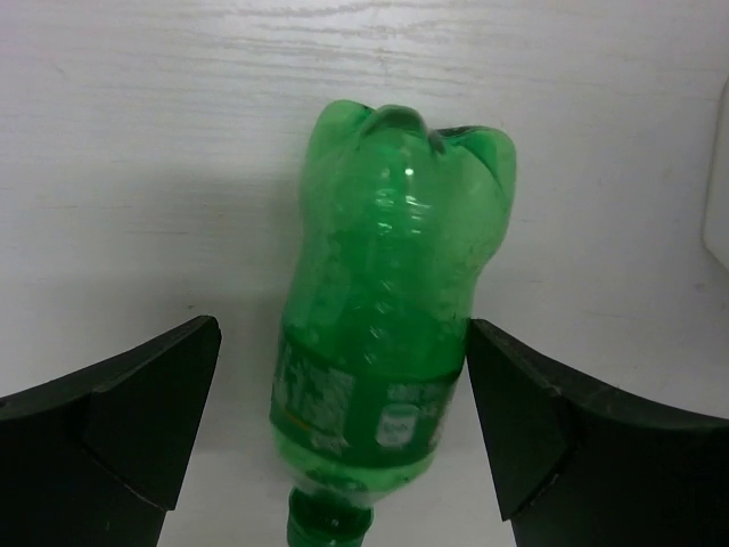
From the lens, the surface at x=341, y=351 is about 0.120m away.
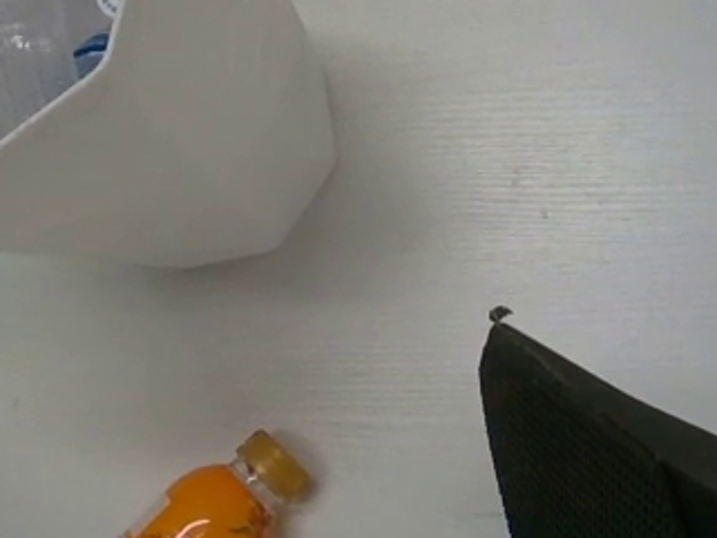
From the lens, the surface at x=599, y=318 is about 0.466m away.
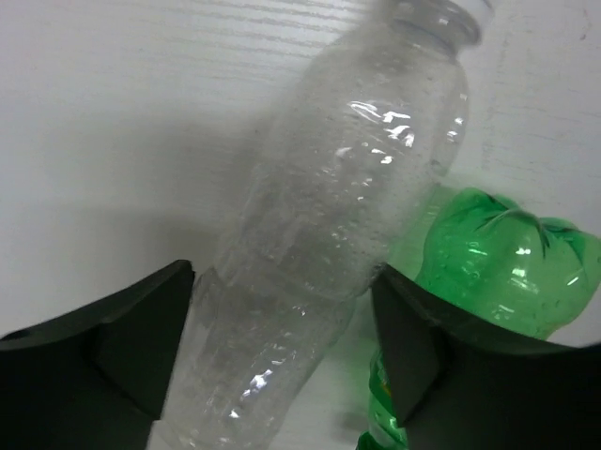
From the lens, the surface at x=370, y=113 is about 0.136m away.
